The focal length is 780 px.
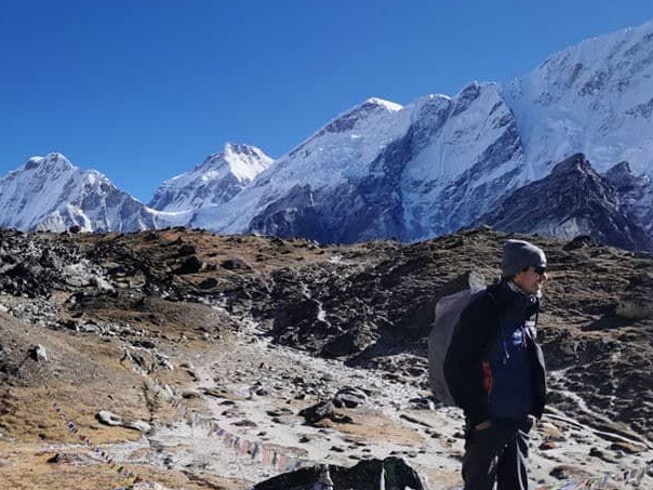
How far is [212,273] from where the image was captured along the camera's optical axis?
145 ft

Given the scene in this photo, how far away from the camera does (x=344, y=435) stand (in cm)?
1646

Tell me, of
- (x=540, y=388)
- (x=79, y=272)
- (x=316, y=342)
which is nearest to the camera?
(x=540, y=388)

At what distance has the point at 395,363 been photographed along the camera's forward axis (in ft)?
89.5

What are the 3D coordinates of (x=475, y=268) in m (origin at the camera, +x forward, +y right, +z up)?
(38.02, 6.69, -1.15)

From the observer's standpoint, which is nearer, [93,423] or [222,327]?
[93,423]

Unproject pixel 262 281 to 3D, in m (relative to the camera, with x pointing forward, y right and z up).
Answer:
(42.00, -3.63, -2.01)

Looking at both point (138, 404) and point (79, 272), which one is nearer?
point (138, 404)

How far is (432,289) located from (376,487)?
2667 centimetres

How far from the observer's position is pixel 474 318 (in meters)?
5.33

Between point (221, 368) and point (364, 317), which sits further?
point (364, 317)

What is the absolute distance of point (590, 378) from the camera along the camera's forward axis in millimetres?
25019

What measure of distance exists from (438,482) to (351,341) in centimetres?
1693

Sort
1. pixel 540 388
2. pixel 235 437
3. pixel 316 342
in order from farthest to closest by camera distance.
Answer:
pixel 316 342 → pixel 235 437 → pixel 540 388

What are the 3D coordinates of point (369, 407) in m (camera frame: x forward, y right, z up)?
(19.77, 0.97, -4.07)

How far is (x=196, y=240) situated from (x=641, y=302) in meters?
33.4

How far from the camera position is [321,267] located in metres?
46.2

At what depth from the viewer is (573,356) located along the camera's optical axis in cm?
2704

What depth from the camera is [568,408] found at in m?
22.5

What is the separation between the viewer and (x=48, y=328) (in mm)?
22675

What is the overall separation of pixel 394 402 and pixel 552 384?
5658 mm

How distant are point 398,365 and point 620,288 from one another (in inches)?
515

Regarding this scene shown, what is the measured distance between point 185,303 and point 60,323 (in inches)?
403
